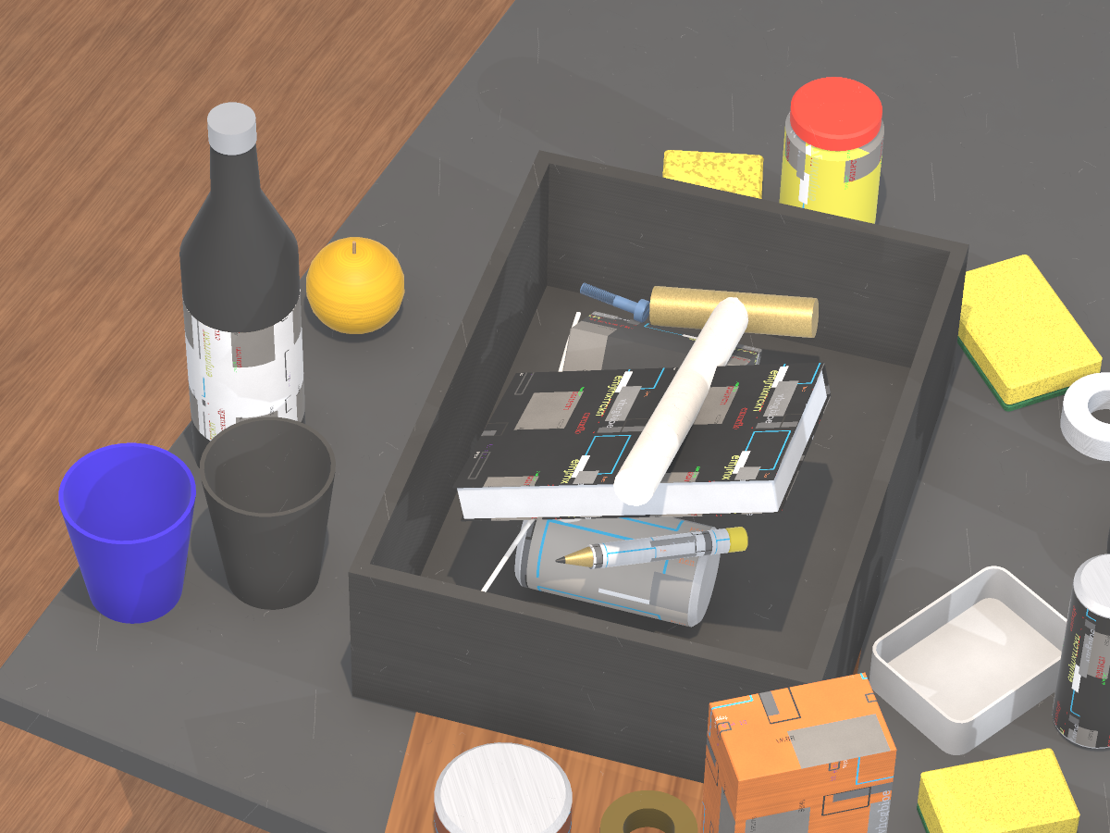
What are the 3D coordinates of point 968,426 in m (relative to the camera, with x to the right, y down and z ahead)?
(0.281, 0.007, 2.792)

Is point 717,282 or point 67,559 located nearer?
point 717,282

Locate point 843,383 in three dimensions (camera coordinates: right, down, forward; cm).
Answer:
(19.7, -2.2, 281.1)

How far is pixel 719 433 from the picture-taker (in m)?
2.566

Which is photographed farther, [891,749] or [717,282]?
[717,282]

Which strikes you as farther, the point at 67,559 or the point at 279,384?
the point at 67,559

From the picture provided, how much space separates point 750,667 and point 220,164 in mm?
456

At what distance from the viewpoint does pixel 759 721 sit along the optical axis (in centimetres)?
239.1

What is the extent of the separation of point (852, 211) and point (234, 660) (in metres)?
0.552

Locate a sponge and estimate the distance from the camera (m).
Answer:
(1021, 334), 2.817 m

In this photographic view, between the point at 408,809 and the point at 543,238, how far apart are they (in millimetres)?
461

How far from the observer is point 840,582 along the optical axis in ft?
8.307

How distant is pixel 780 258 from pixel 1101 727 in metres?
0.412

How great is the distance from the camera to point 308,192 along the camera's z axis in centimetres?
402.8

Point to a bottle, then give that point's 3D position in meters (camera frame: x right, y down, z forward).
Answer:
(240, 292), at (-0.200, -0.079, 2.606)

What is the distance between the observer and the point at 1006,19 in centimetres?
308.0

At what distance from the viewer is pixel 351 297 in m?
2.799

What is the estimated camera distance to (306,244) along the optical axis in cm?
397.7

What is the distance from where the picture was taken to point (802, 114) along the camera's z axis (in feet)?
9.242
